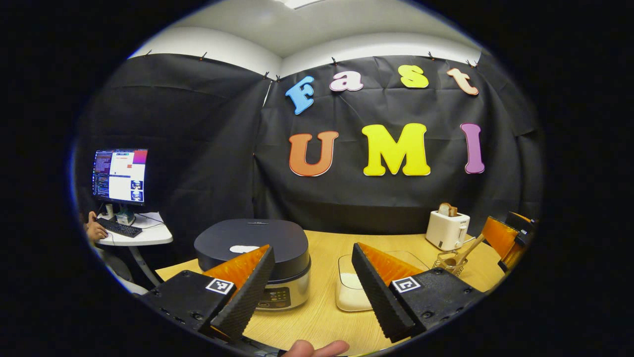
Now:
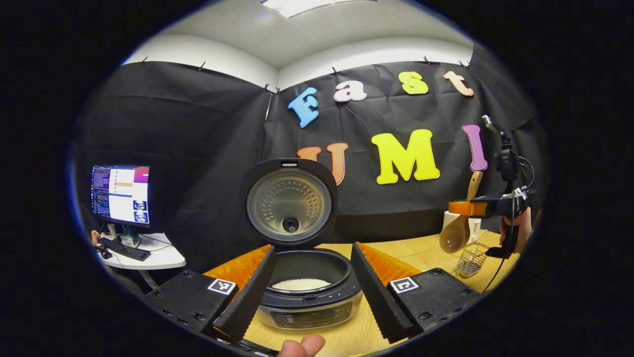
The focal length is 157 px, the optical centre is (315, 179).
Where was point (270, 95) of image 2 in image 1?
[269, 82]
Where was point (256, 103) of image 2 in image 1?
[255, 90]
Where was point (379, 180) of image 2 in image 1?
[366, 171]
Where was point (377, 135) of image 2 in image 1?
[369, 125]
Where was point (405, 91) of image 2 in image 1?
[404, 84]
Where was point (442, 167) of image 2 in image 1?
[433, 164]
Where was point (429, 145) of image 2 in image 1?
[422, 140]
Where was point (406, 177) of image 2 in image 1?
[394, 171]
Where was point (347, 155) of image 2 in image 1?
[336, 144]
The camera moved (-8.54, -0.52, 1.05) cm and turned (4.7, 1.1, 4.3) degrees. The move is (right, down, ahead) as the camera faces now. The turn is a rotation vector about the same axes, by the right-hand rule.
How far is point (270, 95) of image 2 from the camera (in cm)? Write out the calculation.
Same point in image 1: (269, 82)
Lens distortion: too large to triangulate
Estimated depth ≈ 109.3 cm
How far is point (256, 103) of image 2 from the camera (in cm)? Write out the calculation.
Same point in image 1: (255, 90)
Lens distortion: too large to triangulate
Estimated depth ≈ 98.9 cm
